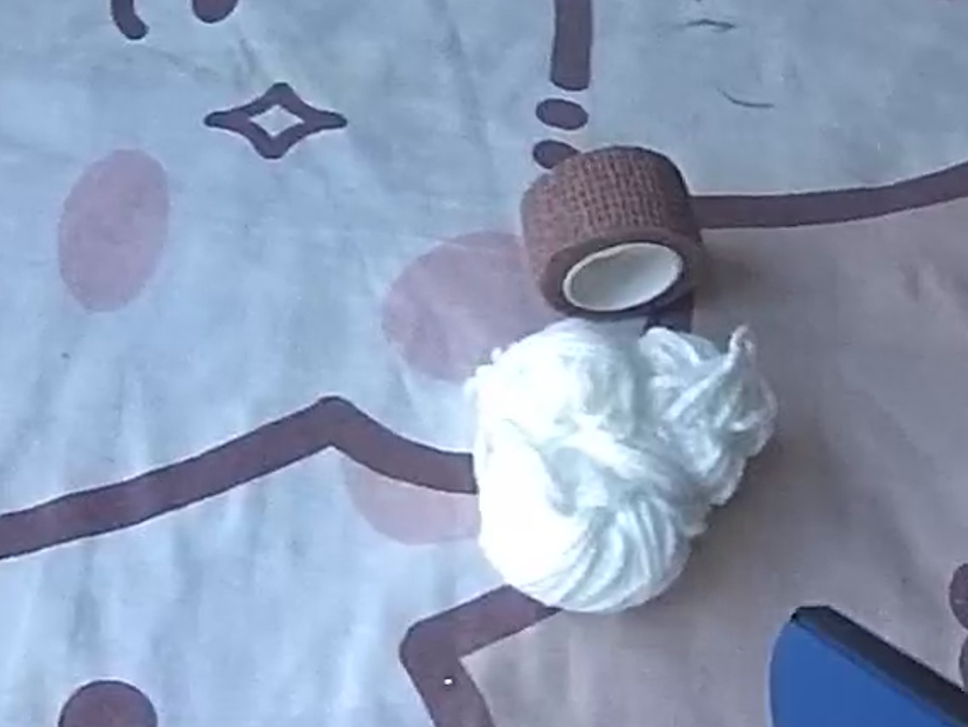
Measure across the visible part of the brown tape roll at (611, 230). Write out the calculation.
Actual size ≈ 4.4 cm
Opposite edges: (521, 234), (700, 234)
Size in the image = 700 - 521 = 179 px
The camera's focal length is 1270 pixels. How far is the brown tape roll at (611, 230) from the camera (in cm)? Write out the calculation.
Distance from the camera = focal length * actual size / size in the image = 1270 * 4.4 / 179 = 31.2 cm
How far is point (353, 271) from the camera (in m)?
0.328
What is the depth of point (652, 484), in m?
0.263
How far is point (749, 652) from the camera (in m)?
0.281
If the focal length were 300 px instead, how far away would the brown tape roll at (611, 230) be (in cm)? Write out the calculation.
Distance from the camera = focal length * actual size / size in the image = 300 * 4.4 / 179 = 7.4 cm
